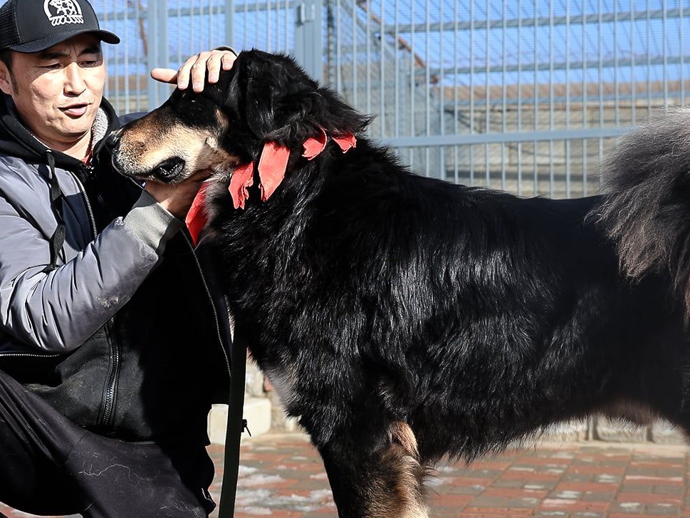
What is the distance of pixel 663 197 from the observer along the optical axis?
266 cm

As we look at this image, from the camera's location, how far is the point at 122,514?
295cm

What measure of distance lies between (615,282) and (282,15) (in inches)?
205

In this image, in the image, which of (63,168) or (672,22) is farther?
(672,22)

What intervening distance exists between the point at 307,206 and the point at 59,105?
0.92m

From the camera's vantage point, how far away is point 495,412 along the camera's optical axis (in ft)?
9.23

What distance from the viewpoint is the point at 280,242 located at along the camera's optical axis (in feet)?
9.44

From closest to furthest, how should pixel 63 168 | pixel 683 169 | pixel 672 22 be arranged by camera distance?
pixel 683 169
pixel 63 168
pixel 672 22

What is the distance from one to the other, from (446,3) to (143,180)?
15.1 ft

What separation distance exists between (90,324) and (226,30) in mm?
4956

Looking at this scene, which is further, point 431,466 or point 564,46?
point 564,46

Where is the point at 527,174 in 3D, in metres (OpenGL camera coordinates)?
(1.26, 0.58, -7.01)

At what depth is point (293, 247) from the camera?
2868 millimetres

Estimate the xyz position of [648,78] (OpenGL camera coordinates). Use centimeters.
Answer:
(204, 121, -681)

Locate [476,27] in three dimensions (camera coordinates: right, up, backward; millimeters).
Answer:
(911, 1588, -7091)

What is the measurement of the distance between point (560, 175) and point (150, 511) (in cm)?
468

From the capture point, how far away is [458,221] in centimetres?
287

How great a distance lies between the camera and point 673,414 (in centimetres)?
262

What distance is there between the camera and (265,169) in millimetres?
2866

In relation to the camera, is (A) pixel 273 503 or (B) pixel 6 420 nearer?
(B) pixel 6 420

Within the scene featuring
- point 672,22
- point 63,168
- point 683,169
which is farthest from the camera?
point 672,22

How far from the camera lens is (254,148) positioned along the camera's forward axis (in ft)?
9.64

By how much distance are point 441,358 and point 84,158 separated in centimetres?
143
